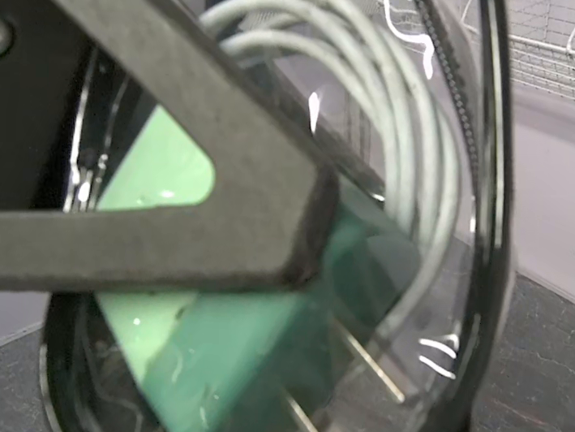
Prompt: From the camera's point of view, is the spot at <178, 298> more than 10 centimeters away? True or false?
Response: false

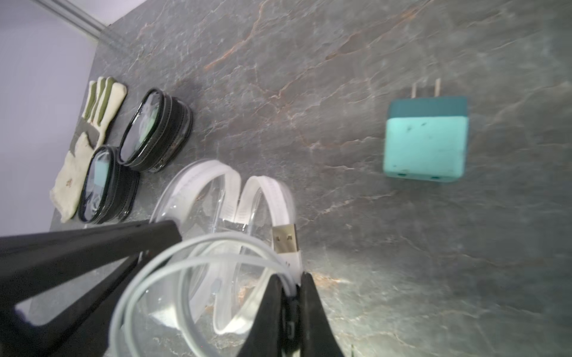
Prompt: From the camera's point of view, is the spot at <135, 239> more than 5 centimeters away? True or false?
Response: true

